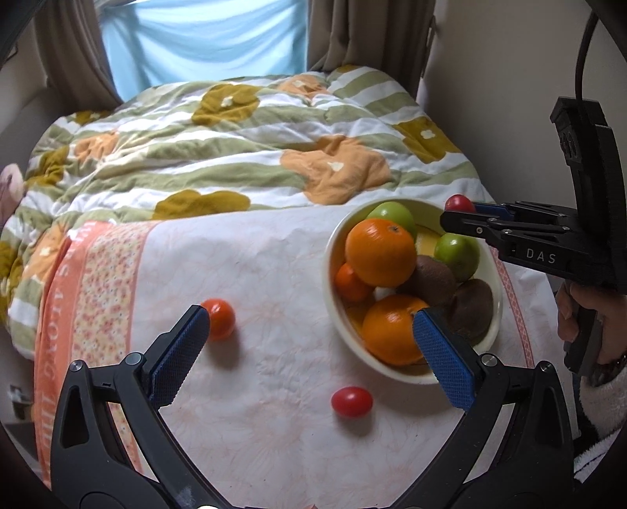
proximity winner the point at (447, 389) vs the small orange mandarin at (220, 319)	point at (447, 389)
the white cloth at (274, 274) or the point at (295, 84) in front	white cloth at (274, 274)
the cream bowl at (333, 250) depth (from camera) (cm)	21.8
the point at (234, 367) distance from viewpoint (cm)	18.4
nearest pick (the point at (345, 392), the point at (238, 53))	point at (345, 392)
